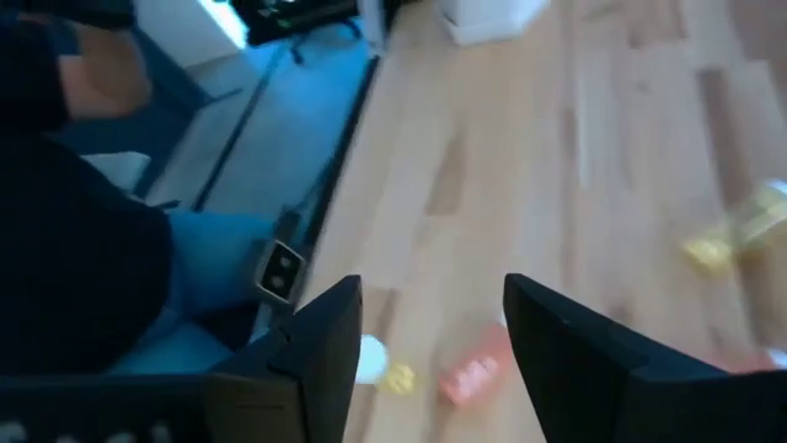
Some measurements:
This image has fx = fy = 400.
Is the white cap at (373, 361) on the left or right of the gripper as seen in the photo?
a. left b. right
a.
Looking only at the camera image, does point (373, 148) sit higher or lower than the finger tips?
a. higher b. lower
a.
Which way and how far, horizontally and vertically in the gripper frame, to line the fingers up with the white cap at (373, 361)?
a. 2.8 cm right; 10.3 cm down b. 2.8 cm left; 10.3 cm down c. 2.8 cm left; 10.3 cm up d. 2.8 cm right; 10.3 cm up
b.
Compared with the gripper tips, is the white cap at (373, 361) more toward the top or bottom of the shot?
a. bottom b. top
a.
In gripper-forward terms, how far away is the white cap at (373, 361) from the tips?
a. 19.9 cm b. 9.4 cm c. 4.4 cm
b.
